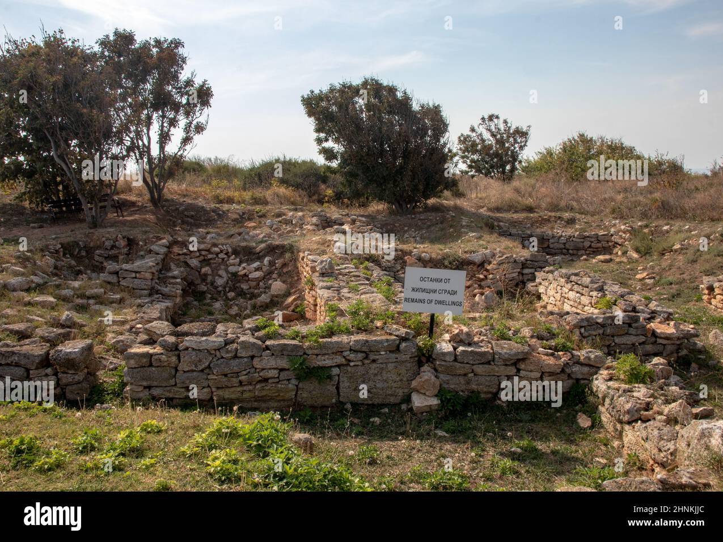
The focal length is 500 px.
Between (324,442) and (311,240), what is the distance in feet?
26.5

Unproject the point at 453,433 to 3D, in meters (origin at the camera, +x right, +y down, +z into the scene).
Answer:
(0.96, 1.69, 5.19)

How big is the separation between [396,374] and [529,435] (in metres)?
1.55

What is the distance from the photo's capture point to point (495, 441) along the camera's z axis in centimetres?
499

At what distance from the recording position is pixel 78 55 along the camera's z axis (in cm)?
1246

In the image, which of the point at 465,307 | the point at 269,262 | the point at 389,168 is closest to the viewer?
the point at 465,307

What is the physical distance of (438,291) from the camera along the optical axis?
19.3ft

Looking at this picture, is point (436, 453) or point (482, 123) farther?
point (482, 123)

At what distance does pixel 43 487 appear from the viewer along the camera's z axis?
3.56 meters

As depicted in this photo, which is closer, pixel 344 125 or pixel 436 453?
pixel 436 453

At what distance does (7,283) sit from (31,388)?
12.8 ft

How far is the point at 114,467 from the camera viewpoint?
152 inches

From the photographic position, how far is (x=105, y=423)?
15.8 ft

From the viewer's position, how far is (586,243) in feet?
50.2

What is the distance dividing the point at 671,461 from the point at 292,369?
12.2ft

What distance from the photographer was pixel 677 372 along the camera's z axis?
21.7 ft

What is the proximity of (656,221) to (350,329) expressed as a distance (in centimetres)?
1293

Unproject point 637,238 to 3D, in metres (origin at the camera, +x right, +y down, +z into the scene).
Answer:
(7.85, -0.93, 14.18)

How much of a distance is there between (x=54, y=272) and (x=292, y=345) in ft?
23.9

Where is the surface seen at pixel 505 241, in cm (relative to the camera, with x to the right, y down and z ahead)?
(396, -82, 1373)

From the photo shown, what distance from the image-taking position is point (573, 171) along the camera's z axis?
21828mm
